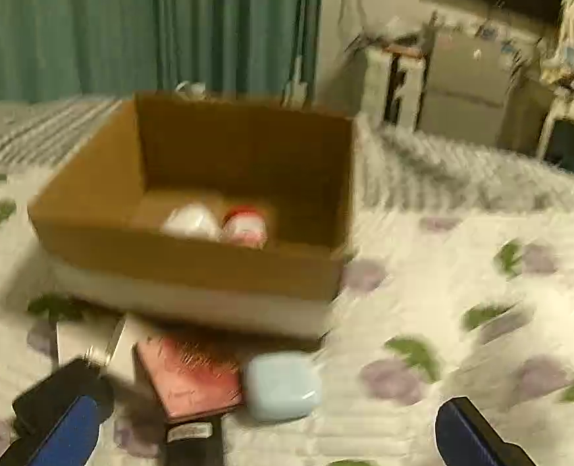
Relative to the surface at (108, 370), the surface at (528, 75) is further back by 1.53 m.
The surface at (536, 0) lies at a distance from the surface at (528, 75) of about 0.44 m.
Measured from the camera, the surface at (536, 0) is 1.58 m away.
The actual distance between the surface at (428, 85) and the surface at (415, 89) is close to 0.07 m.
